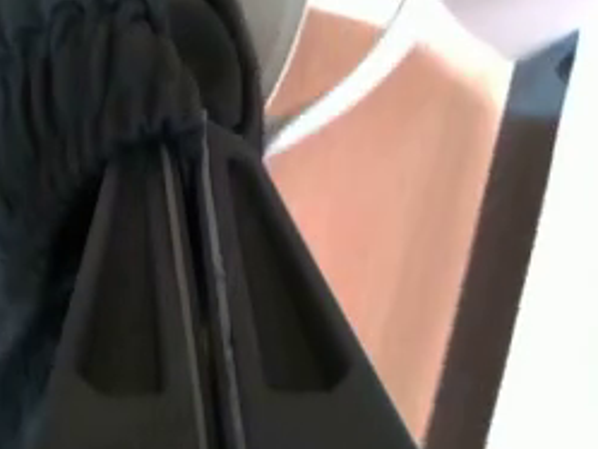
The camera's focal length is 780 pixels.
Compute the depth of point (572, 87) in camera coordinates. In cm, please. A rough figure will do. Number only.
72
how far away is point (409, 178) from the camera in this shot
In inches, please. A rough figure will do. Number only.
30
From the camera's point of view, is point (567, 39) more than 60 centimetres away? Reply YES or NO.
YES
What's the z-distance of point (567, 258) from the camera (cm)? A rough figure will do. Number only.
66
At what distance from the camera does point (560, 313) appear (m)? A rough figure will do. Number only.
0.65
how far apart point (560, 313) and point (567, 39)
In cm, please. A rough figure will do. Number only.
25
